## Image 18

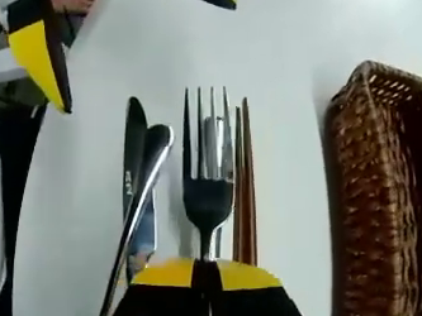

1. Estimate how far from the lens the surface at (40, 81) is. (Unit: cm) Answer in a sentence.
The distance between the camera and the surface at (40, 81) comes out to 9.9 cm.
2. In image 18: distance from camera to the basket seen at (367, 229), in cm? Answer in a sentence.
In camera coordinates, the basket seen at (367, 229) has a depth of 13.8 cm.
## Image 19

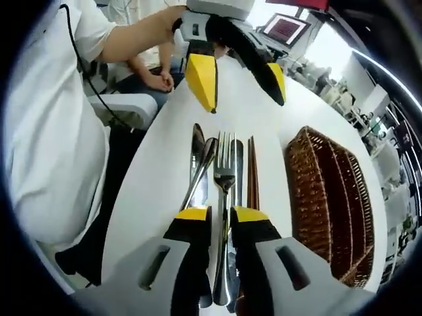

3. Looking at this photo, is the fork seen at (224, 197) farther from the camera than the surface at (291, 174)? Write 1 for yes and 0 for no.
0
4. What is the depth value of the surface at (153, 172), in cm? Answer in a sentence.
As far as I can tell, the surface at (153, 172) is 13.5 cm from the camera.
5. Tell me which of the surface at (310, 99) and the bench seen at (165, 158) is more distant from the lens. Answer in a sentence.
Ranking the surface at (310, 99) and the bench seen at (165, 158) by depth, the farther comes out as the surface at (310, 99).
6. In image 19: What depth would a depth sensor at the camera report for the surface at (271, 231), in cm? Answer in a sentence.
The estimated depth of the surface at (271, 231) from the camera is 7.0 cm.
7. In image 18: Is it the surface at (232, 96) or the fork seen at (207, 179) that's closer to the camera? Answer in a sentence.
Between the fork seen at (207, 179) and the surface at (232, 96), the nearer to the camera turns out to be the fork seen at (207, 179).
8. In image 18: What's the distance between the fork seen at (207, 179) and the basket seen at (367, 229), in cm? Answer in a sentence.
Measured in 3D, the distance from the fork seen at (207, 179) to the basket seen at (367, 229) is 10.1 cm.
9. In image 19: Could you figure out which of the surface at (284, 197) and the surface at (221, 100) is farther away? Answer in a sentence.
Of the two, the surface at (284, 197) and the surface at (221, 100), the farther is the surface at (221, 100).
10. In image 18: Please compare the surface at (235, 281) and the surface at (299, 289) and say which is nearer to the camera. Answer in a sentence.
Out of the surface at (235, 281) and the surface at (299, 289), closest to the camera is the surface at (235, 281).
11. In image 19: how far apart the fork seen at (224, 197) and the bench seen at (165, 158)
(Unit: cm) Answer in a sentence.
The straight-line distance between the fork seen at (224, 197) and the bench seen at (165, 158) is 7.8 cm.
